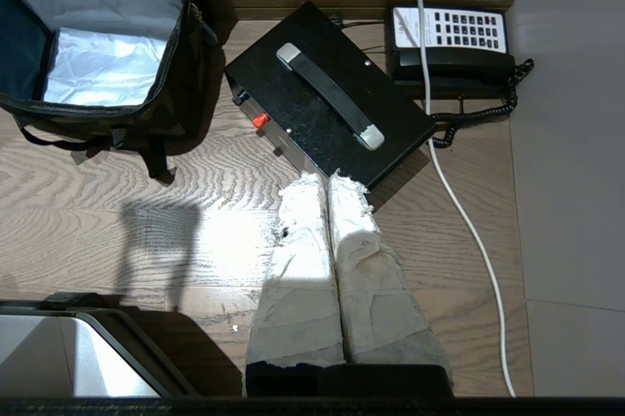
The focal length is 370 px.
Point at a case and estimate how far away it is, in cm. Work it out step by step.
Pixel: (291, 115)
Opposite edges: (262, 37), (391, 171)
Size in pixels = sqrt((391 - 262)^2 + (171 - 37)^2) = 186 px
True size: about 27.6 cm
Distance from the camera = focal length * true size / size in pixels = 370 * 27.6 / 186 = 54.9 cm
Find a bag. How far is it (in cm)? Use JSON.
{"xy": [175, 110], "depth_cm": 57.2}
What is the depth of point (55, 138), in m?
0.68
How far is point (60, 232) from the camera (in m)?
0.65
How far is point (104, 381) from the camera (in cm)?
36.0
